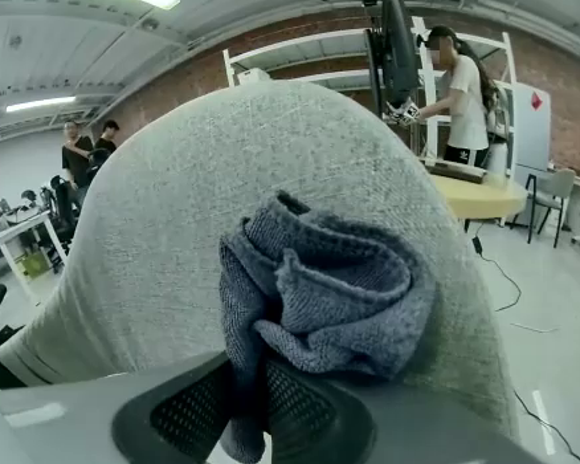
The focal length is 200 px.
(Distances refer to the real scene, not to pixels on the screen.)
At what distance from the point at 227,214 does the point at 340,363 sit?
9.6cm

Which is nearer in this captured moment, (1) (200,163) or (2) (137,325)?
(1) (200,163)

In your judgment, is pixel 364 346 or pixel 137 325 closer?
pixel 364 346

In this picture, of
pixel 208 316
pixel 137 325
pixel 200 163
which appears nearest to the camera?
pixel 200 163

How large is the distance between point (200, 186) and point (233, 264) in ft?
0.196

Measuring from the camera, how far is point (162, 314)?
155mm

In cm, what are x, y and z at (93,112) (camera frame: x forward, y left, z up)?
(313.4, 457.0, 316.0)

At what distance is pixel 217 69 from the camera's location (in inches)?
98.06

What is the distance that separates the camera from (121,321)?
159 millimetres

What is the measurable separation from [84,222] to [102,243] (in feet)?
0.114

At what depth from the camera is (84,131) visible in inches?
136.67

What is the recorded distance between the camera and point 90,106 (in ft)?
9.365

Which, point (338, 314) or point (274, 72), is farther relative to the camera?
point (274, 72)

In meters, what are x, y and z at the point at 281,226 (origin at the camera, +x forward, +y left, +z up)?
(0.087, 0.004, 0.003)

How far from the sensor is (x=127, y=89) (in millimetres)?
2808

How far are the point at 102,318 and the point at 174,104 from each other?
398.3 cm

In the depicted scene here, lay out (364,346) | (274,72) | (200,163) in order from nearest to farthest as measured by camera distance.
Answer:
(364,346)
(200,163)
(274,72)

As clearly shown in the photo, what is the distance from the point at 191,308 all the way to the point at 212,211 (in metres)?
0.087

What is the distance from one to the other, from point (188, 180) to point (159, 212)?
0.129ft

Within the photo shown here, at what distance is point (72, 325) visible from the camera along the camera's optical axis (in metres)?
0.135

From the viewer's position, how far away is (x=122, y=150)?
0.453 feet

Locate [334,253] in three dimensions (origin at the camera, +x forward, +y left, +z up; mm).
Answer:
(84, -19, -9)

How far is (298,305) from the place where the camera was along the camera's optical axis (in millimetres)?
79
